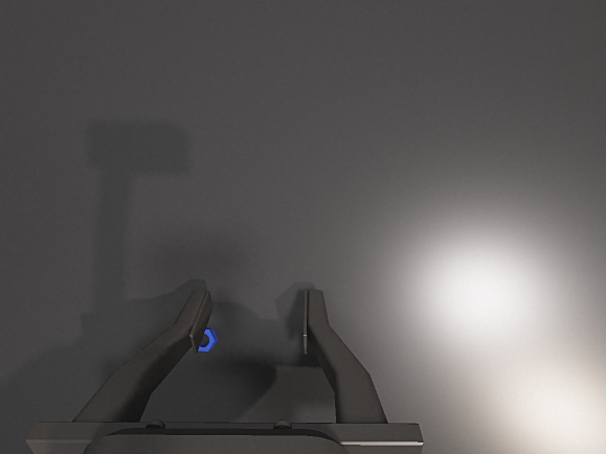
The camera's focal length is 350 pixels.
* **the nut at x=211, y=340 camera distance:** 16.5 cm.
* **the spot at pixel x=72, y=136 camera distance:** 19.6 cm.
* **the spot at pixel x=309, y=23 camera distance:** 18.8 cm.
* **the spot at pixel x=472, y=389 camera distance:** 15.3 cm.
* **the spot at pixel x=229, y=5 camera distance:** 19.6 cm.
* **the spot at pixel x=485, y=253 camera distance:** 16.0 cm.
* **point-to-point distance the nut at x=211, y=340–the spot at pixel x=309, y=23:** 17.1 cm.
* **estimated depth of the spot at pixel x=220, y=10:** 19.6 cm.
